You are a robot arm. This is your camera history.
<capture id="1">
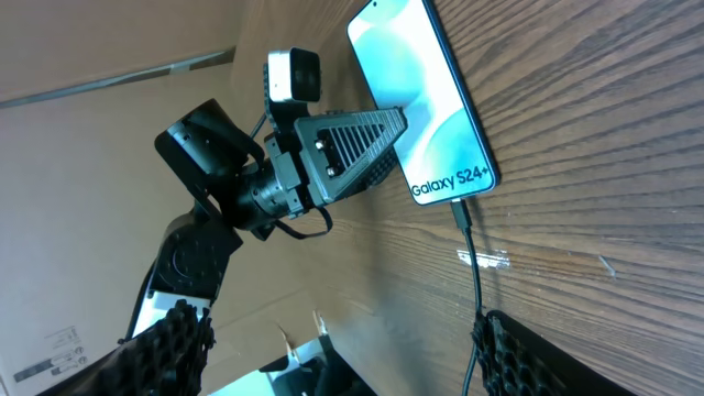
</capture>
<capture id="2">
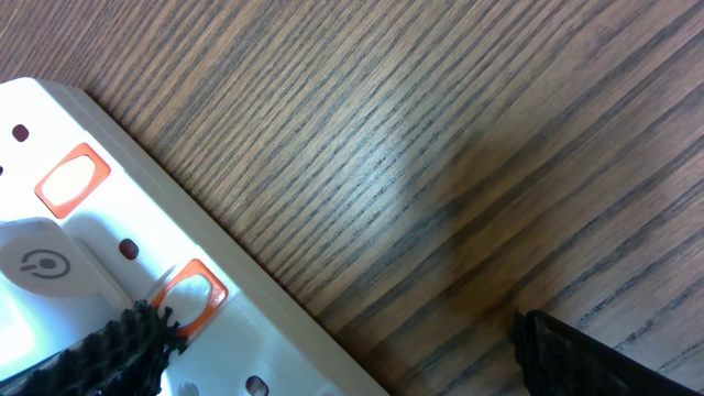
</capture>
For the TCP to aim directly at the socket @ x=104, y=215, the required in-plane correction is 75 mm left and 21 mm up.
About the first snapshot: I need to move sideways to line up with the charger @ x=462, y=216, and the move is 85 mm right.
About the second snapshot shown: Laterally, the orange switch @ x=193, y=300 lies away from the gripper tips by 45 mm left.
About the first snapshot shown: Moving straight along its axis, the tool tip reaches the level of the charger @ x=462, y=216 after 170 mm.
